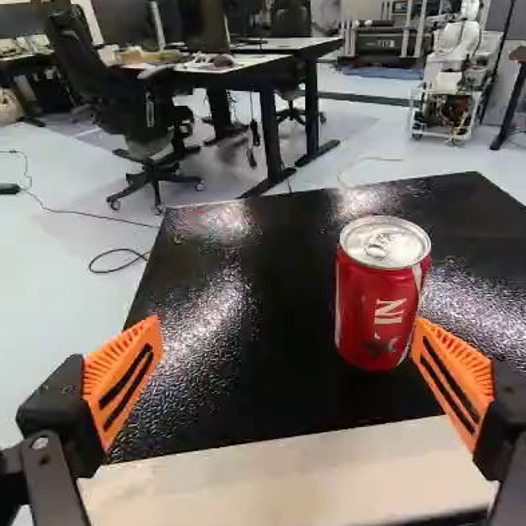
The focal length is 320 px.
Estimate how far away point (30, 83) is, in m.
4.263
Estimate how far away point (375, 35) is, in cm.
481.4
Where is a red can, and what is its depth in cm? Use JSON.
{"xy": [382, 291], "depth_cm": 19.2}
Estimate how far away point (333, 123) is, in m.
3.244
